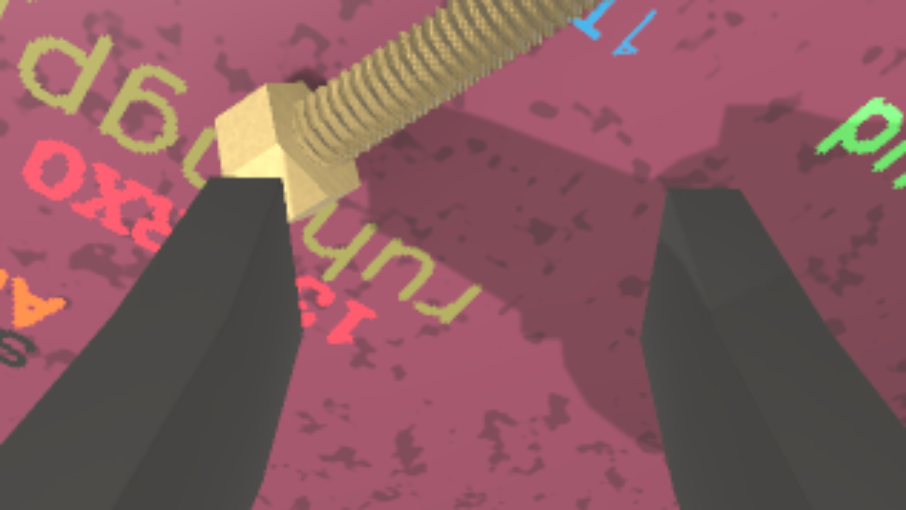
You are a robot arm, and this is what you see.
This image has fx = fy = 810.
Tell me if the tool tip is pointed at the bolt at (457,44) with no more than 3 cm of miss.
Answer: yes
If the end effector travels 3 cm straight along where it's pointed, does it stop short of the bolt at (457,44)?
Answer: no
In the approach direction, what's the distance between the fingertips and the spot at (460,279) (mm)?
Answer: 27
